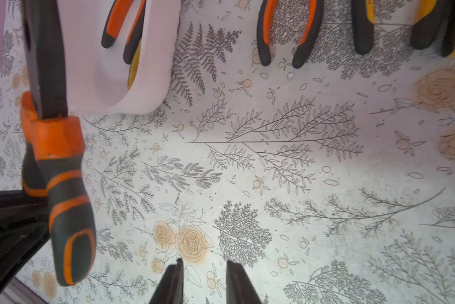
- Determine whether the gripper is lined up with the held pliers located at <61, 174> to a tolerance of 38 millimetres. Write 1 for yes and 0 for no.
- 0
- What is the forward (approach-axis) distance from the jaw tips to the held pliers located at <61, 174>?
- 16 millimetres
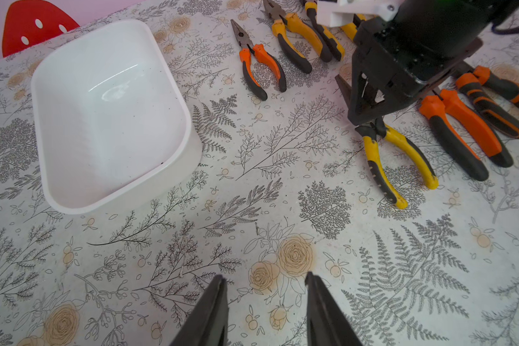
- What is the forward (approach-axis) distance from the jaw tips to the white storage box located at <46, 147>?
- 154 millimetres
